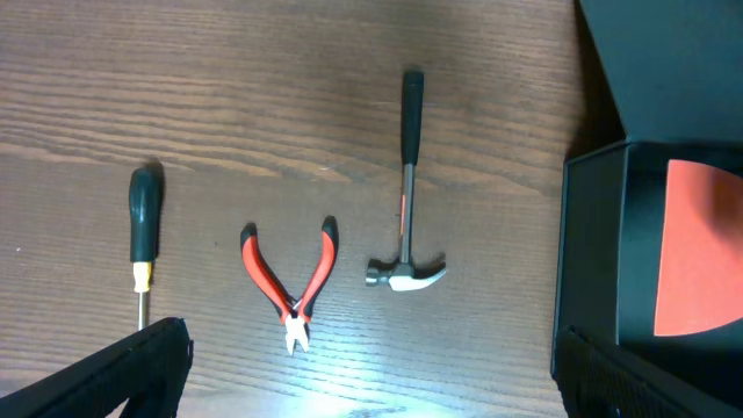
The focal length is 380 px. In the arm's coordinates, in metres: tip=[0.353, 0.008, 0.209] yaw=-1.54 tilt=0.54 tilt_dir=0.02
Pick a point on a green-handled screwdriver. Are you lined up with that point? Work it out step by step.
Green-handled screwdriver: pixel (145, 186)
Spot straight below the gripper: (370, 273)
Gap right in the picture ~ -0.182 m
Gap up in the picture ~ 0.067 m
Picture right, in the arm's axes = (cos(yaw), sin(yaw)) = (cos(-1.54), sin(-1.54)) = (0.031, -1.000)
Picture up, in the arm's axes = (-sin(yaw), cos(yaw)) = (1.000, 0.031)
Move = gap right * picture right + gap up * picture up = -0.182 * (0.031, -1.000) + 0.067 * (1.000, 0.031) = (0.061, 0.184) m
New position = tip + move = (0.353, 0.008) + (0.061, 0.184) = (0.414, 0.192) m
Length of the move = sqrt(0.061**2 + 0.184**2) = 0.194 m
Lined up (within 0.02 m)? 0.194 >= 0.02, so no
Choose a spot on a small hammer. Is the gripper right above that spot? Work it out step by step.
Small hammer: pixel (406, 278)
Spot straight below the gripper: (370, 273)
Gap right in the picture ~ 0.029 m
Gap up in the picture ~ -0.004 m
Picture right, in the arm's axes = (cos(yaw), sin(yaw)) = (cos(-1.54), sin(-1.54)) = (0.031, -1.000)
Picture up, in the arm's axes = (-sin(yaw), cos(yaw)) = (1.000, 0.031)
Move = gap right * picture right + gap up * picture up = 0.029 * (0.031, -1.000) + (-0.004) * (1.000, 0.031) = (-0.003, -0.029) m
New position = tip + move = (0.353, 0.008) + (-0.003, -0.029) = (0.350, -0.021) m
Length of the move = sqrt((-0.003)**2 + (-0.029)**2) = 0.029 m
Lined up (within 0.02 m)? 0.029 >= 0.02, so no
